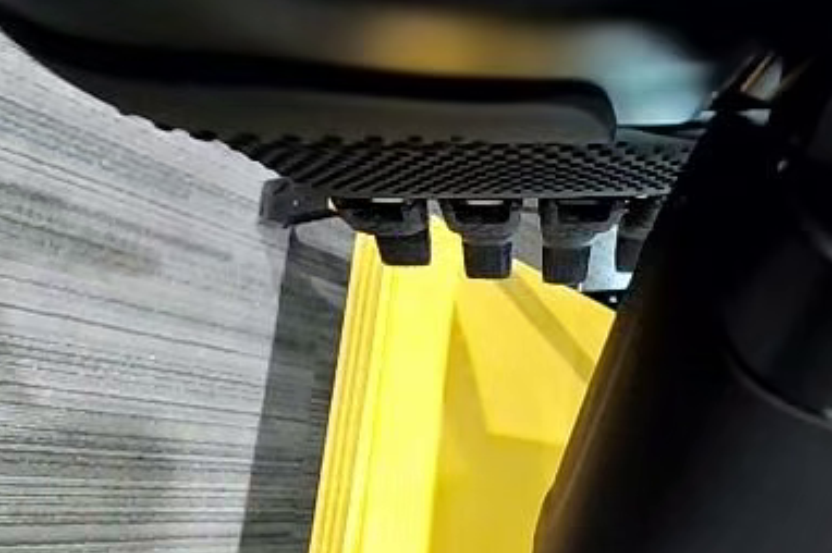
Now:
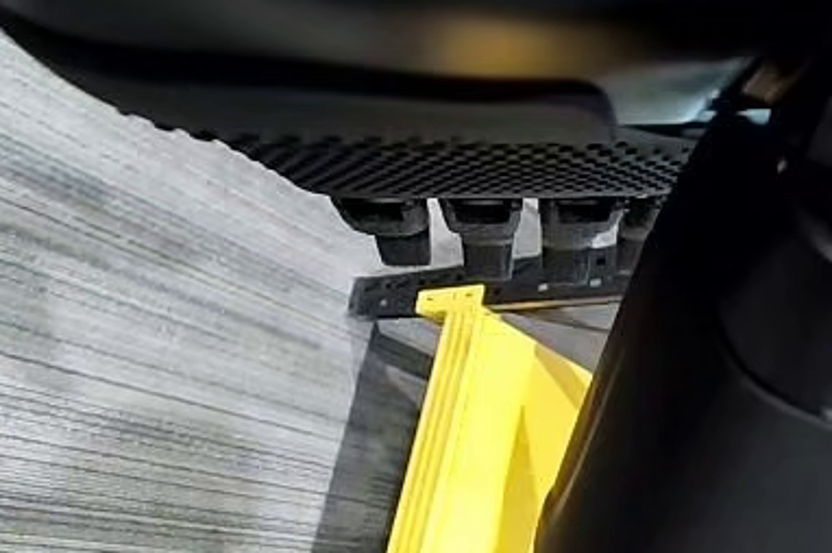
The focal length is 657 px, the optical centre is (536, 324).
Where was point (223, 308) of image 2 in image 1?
[114, 219]
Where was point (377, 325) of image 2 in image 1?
[295, 233]
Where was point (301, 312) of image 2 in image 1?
[206, 220]
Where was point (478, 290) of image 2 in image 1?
hidden
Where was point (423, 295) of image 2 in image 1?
hidden
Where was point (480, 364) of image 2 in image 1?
hidden
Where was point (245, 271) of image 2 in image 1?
[135, 178]
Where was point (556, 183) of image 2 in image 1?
on the gripper
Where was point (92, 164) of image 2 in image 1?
out of view
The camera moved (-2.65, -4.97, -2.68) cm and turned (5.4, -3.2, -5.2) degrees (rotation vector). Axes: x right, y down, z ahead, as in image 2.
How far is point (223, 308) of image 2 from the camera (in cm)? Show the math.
Match in image 1: (114, 219)
Lens distortion: small
Without the rotation = (114, 219) rotated by (-5.4, 3.2, 5.2) degrees = (177, 250)
Parallax in y = 250 - 308 = -58 px
Pixels from centre = 250 - 324 = -74 px
Depth = (focal length * move down - pixels from centre * move ahead) / parallax = (657 * (-4.97) - (-74) * (-2.68)) / (-58) = (-3265.29 - 198.32) / (-58) = -3463.61 / (-58) = 59.7 cm
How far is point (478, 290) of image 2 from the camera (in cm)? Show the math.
Match in image 1: hidden, so can't triangulate
Depth by eye: about 61.0 cm
